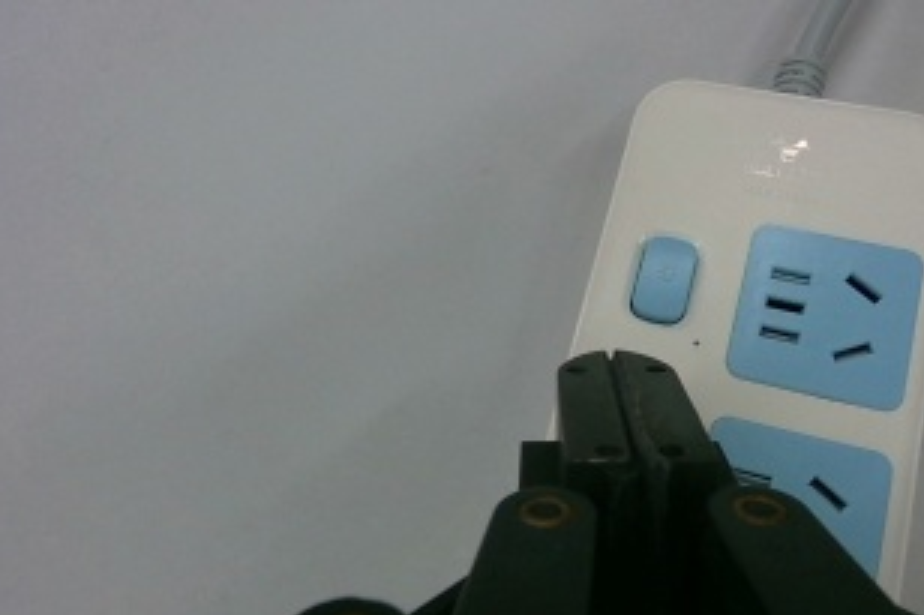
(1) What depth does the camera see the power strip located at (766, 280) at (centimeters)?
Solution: 13.9
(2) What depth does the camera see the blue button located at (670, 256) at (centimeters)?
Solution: 14.1
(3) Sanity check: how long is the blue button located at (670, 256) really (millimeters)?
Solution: 19
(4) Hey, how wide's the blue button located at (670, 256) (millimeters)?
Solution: 12
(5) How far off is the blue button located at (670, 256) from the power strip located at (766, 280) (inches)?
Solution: 0.8
